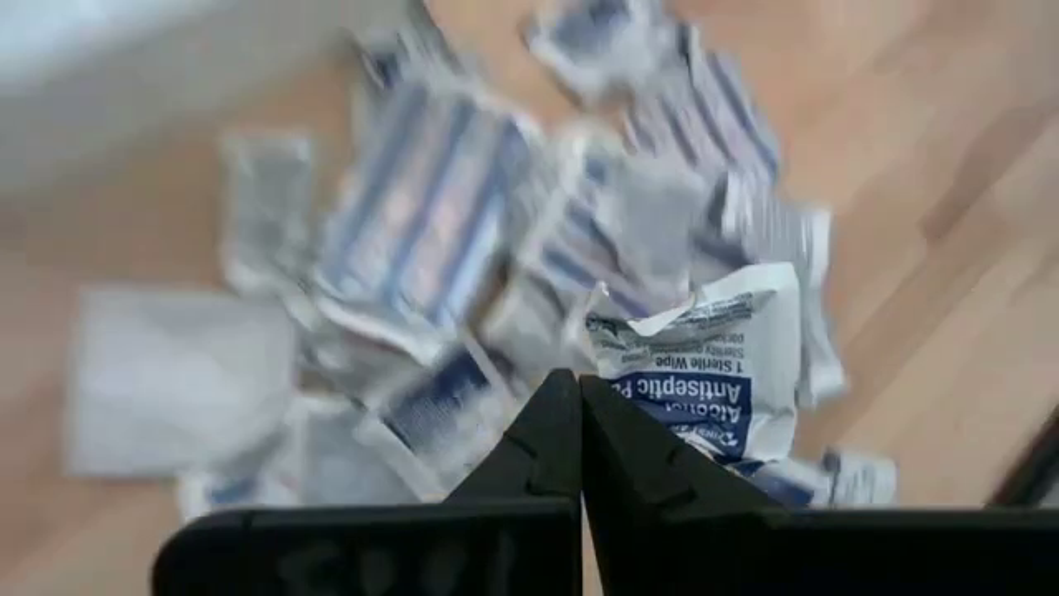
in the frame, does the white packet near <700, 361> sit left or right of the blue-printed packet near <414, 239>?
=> right
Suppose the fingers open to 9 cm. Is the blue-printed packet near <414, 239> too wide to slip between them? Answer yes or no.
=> No.
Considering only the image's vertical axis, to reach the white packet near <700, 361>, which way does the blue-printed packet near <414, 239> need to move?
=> down
